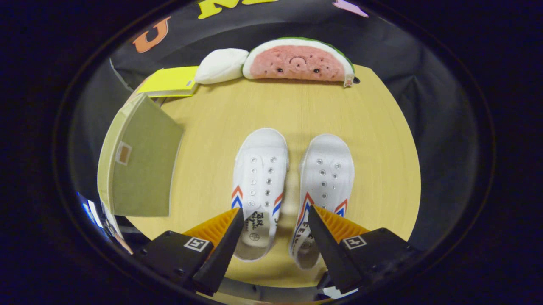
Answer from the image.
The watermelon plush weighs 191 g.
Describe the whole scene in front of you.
Your gripper's black and orange fingers reach in from the bottom over a pale wood-toned surface holding two white shoes. At the back are a watermelon-slice plush with a face, a white rounded object and something yellow, and an olive-beige box-like object stands on the left. Dark fabric surrounds the surface, with colourful letter shapes at the top.

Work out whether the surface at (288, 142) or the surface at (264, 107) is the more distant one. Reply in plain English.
It's the surface at (264, 107).

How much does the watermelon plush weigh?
191 g

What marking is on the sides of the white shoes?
Red and blue chevron stripes

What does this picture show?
A pair of white shoes sits on a light wooden surface between your two gripper fingers, with a watermelon-slice plush and a few other items behind them.

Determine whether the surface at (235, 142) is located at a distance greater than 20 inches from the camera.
no

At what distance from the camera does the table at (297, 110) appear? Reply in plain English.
Approximately 11.0 inches.

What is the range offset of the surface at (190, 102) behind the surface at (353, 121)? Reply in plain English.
Estimated 3.2 inches.

